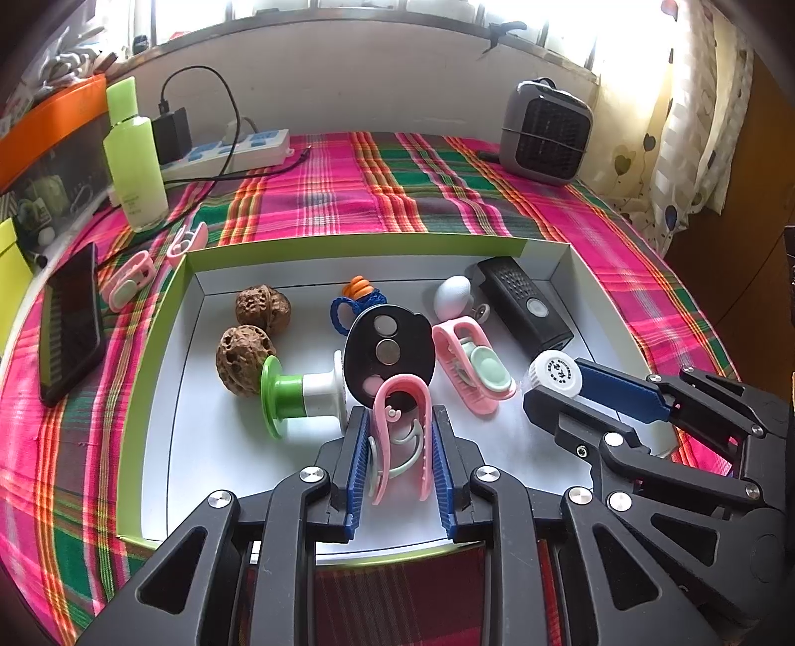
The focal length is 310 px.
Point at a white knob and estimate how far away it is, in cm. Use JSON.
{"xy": [451, 293], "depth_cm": 15.2}
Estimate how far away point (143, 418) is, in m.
0.09
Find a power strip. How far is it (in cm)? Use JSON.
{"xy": [222, 149], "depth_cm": 26.6}
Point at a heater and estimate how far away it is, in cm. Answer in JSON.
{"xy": [546, 132], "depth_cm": 27.6}
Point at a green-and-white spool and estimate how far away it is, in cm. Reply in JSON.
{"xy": [298, 392], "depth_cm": 10.6}
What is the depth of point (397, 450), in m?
0.12
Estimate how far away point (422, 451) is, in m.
0.11
